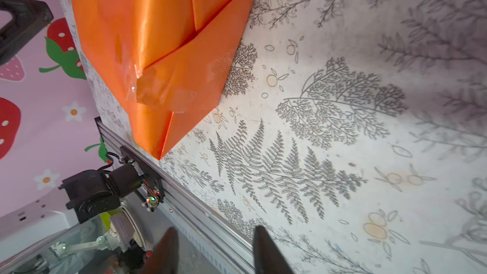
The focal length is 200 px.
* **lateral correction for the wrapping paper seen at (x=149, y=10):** left
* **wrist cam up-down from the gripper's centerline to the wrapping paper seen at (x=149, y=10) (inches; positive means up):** 4
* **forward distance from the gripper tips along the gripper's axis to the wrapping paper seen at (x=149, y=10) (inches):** 2
